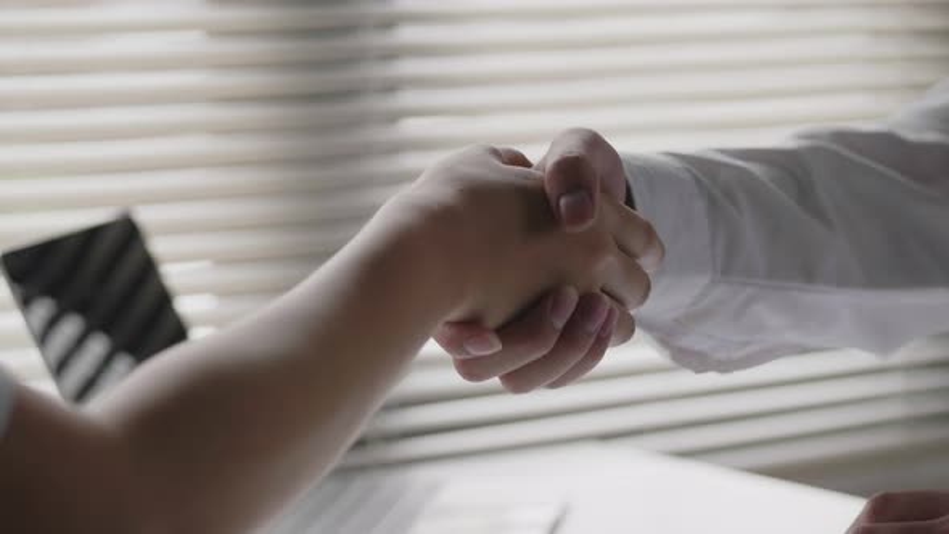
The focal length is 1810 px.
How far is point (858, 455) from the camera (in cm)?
121.0
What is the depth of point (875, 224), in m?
0.939
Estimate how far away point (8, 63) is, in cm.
100.3
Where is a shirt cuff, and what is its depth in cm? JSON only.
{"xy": [674, 230], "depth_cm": 92.1}
